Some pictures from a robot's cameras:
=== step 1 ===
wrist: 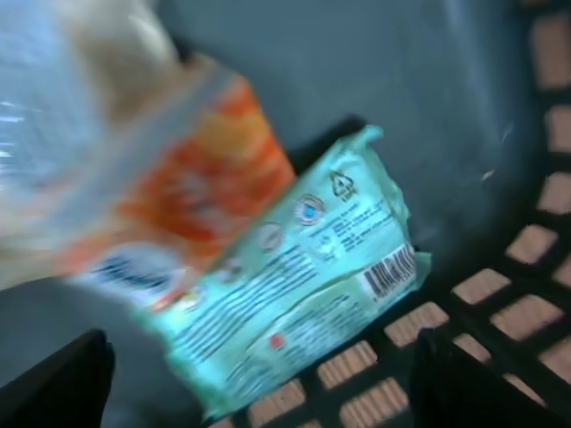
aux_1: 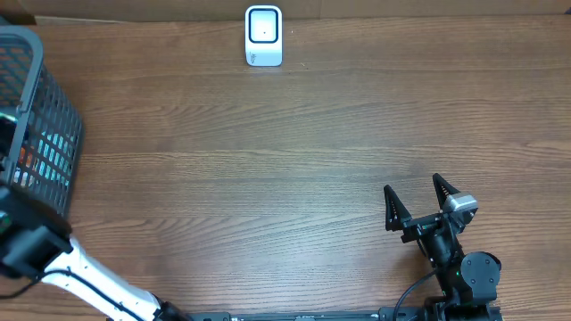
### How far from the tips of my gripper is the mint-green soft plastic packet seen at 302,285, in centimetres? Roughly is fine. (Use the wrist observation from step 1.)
6

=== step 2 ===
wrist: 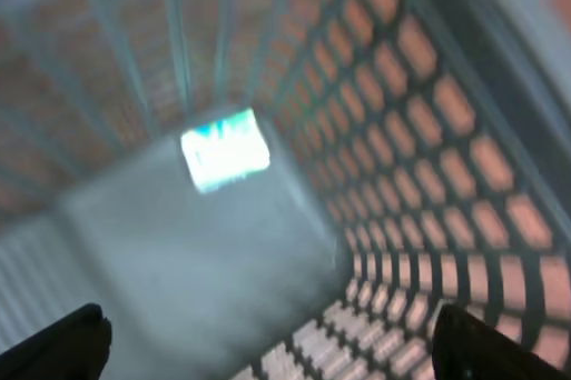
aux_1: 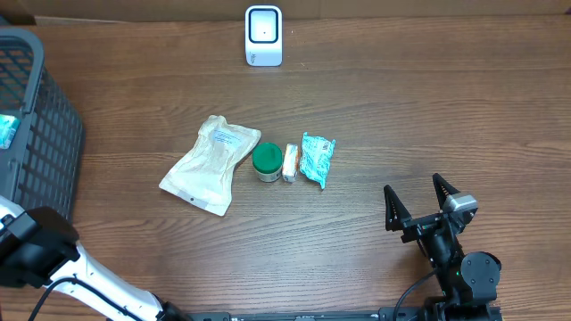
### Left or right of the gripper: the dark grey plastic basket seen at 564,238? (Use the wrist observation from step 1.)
right

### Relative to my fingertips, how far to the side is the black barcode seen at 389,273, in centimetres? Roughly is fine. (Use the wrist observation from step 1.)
right 6

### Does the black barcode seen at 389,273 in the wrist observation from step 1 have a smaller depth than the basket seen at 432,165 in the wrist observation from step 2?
yep

